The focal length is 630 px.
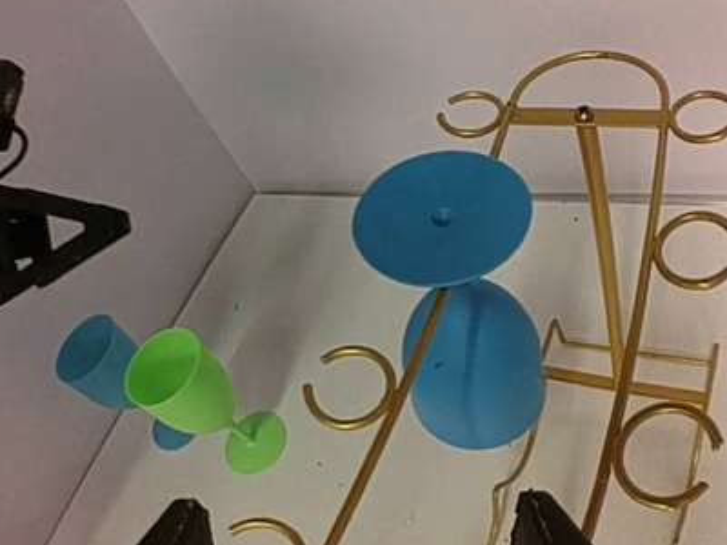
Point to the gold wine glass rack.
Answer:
(598,231)

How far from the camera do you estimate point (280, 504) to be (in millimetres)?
593

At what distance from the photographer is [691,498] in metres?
0.431

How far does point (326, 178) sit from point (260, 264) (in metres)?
0.149

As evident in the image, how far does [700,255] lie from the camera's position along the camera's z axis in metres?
0.566

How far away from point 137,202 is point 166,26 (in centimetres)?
23.0

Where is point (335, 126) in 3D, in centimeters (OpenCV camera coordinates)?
(-3.5, -18.2, 76.4)

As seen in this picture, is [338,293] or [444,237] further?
[338,293]

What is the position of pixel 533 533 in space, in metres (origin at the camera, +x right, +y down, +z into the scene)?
(0.025, 0.040, 0.087)

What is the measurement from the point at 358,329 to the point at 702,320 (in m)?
0.362

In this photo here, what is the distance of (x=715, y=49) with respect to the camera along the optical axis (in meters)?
0.481

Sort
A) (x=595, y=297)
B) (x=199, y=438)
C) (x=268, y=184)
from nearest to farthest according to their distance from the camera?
(x=595, y=297) < (x=199, y=438) < (x=268, y=184)

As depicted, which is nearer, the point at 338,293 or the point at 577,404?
the point at 577,404

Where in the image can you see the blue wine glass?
(475, 367)

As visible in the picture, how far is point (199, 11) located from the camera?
68.4 cm

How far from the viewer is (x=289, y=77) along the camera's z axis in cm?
72.3

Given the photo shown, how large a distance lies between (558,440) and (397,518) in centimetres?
16.0

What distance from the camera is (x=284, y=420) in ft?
2.151

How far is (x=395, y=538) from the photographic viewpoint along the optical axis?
1.723ft
